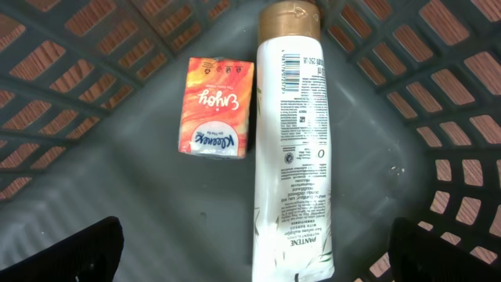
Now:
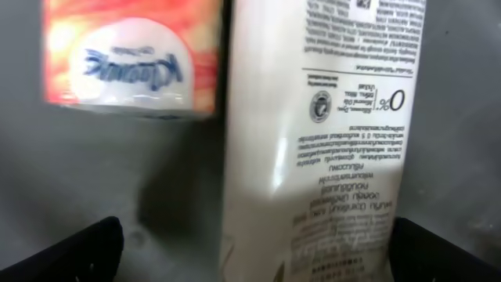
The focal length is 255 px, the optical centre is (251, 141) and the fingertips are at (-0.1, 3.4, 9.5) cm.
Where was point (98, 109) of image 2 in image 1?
[199, 155]
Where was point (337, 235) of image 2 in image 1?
[301, 209]
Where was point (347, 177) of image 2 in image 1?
[303, 184]
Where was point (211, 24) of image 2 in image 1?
[245, 124]
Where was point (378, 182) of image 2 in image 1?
[317, 186]
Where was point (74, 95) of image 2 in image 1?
[191, 149]
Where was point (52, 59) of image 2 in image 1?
[183, 136]
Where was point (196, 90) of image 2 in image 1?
[239, 148]
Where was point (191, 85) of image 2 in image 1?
[237, 146]
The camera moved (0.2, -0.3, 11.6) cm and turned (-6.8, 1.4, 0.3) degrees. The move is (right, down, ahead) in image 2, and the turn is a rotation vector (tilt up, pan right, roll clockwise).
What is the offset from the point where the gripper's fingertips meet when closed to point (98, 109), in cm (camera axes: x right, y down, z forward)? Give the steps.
Same point in image 1: (199, 155)
Lens distortion: small
Corrected for the turn = (199, 155) rotated by (6.8, -1.4, -0.3) degrees = (192, 125)
Disparity in x = 192 - 98 = 94 px
Pixels from centre = 192 - 251 = -59 px
Depth = (focal length · move right - pixels from centre · move ahead) / disparity = (255 · 0.2 - (-59) · 11.6) / 94 = (51 - (-684.4)) / 94 = 735.4 / 94 = 7.8 cm
Right of the camera = (x - centre x) · depth / focal length = (98 - 251) · 7.8 / 255 = -4.7 cm
Down from the camera = (y - centre y) · depth / focal length = (109 - 141) · 7.8 / 255 = -1.0 cm
Offset = (right, down, depth) - fingertips = (-4.7, -1.0, 7.8) - (-0.1, 3.4, 9.5) = (-4.6, -4.4, -1.7) cm
Is that point where the fingertips would close? no
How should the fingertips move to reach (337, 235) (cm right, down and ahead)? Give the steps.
Same point in image 1: (301, 209)
Lens distortion: small
Corrected for the turn = (301, 209) rotated by (6.8, -1.4, -0.3) degrees = (294, 177)
Disparity in y = 177 - 235 = -58 px
Pixels from centre = 177 - 141 = 36 px
Depth = (focal length · move down - pixels from centre · move ahead) / disparity = (255 · (-0.3) - 36 · 11.6) / (-58) = (-76.5 - 417.6) / (-58) = -494.1 / (-58) = 8.5 cm
Right of the camera = (x - centre x) · depth / focal length = (337 - 251) · 8.5 / 255 = 2.9 cm
Down from the camera = (y - centre y) · depth / focal length = (235 - 141) · 8.5 / 255 = 3.1 cm
Offset = (right, down, depth) - fingertips = (2.9, 3.1, 8.5) - (-0.1, 3.4, 9.5) = (3.0, -0.3, -1.0) cm
Is that point where the fingertips would close? maybe
